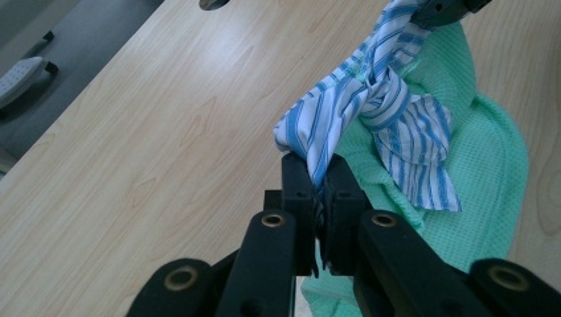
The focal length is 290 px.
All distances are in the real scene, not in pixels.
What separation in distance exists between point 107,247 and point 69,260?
0.039 m

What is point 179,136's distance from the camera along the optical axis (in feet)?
0.919

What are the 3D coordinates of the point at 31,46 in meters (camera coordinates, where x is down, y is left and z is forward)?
(-0.391, 0.870, 0.994)

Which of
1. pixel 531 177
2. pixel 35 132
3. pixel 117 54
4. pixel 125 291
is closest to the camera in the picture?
pixel 531 177

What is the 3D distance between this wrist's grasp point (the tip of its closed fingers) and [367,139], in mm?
33

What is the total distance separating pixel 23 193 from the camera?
30.5 centimetres

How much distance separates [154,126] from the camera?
0.972 ft

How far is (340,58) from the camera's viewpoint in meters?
0.270

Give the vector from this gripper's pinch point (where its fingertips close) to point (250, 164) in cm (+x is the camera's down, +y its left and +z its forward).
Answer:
(-0.3, 3.5, 13.1)

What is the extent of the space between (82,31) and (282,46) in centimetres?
168.9

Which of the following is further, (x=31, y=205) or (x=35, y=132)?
(x=35, y=132)

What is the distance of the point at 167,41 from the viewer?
0.355 m

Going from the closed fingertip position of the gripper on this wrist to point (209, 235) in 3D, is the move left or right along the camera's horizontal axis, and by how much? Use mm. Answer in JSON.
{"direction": "left", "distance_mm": 66}

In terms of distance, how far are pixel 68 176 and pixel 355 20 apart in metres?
0.336

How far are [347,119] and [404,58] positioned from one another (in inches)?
2.82

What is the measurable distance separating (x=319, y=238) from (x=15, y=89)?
174.9 centimetres

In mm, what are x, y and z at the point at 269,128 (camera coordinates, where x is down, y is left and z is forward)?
(-27, 10, 256)

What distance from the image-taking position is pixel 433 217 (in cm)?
18.2

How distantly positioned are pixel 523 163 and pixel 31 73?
1.779 m

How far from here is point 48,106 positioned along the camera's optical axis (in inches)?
50.73

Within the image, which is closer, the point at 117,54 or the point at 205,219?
the point at 205,219

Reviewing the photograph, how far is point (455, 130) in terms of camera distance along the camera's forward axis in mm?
200

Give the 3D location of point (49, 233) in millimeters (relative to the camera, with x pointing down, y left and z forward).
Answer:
(71, 220, 271)

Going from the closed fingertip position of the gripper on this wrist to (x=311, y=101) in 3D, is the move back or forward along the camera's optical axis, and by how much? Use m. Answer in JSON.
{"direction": "back", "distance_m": 0.019}

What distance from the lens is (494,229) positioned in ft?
0.572

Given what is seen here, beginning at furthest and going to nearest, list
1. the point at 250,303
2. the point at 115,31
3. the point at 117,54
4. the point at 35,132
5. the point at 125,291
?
the point at 115,31 → the point at 35,132 → the point at 117,54 → the point at 125,291 → the point at 250,303
